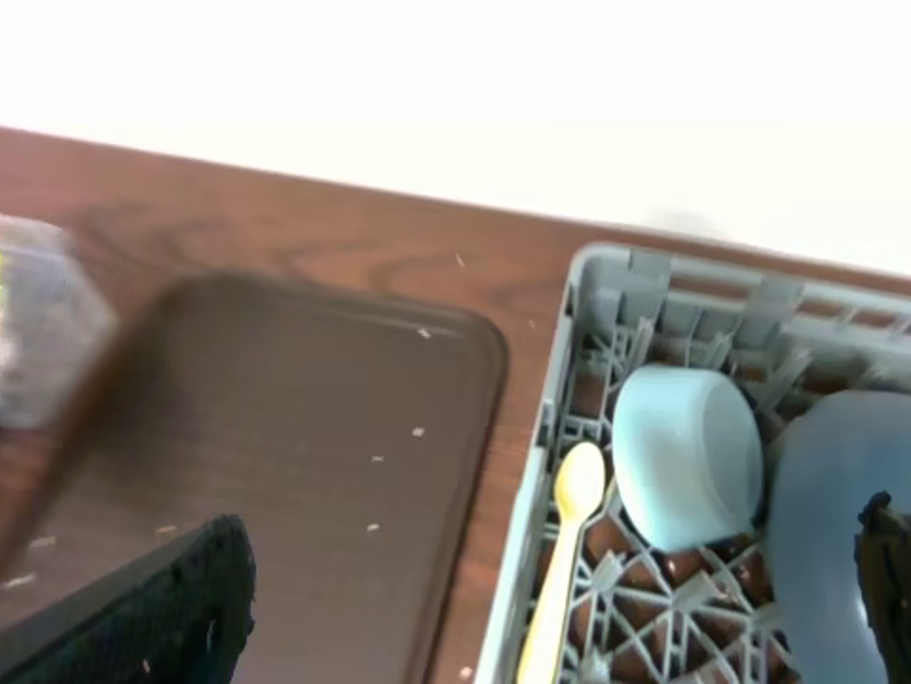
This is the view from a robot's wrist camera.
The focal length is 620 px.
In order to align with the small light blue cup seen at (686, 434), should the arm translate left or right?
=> Right.
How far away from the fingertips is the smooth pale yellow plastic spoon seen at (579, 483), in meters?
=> 0.334 meters.
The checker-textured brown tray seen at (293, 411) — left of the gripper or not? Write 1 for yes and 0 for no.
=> 1
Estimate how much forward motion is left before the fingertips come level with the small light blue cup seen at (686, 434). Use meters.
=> 0.224 meters.
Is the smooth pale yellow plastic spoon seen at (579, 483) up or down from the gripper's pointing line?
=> Down.
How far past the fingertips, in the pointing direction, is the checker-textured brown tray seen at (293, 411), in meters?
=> 0.336 meters.
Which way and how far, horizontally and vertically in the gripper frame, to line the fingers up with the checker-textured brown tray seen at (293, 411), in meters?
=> 0.195 meters to the left, then 0.177 meters down.
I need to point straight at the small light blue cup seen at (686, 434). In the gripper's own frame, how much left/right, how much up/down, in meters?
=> 0.080 meters to the right, then 0.123 meters down.
